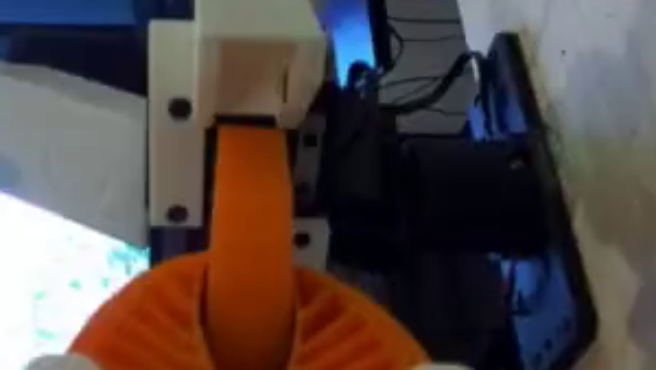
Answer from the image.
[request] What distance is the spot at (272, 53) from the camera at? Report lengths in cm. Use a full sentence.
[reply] In this image, the depth of the spot at (272, 53) is roughly 20.1 centimetres.
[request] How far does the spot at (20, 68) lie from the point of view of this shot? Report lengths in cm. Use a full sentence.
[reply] The range from the camera to the spot at (20, 68) is 32.7 centimetres.
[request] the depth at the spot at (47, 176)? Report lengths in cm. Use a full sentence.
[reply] Looking through the camera, the spot at (47, 176) is about 32.2 centimetres away.
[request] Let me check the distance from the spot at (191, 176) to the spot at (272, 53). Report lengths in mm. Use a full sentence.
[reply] The estimated distance from the spot at (272, 53) to the spot at (191, 176) is 88 millimetres.
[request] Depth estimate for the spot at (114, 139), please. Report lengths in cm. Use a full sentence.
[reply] The z-distance from the camera to the spot at (114, 139) is 31.0 centimetres.
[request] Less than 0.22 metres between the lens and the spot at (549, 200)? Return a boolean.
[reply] false
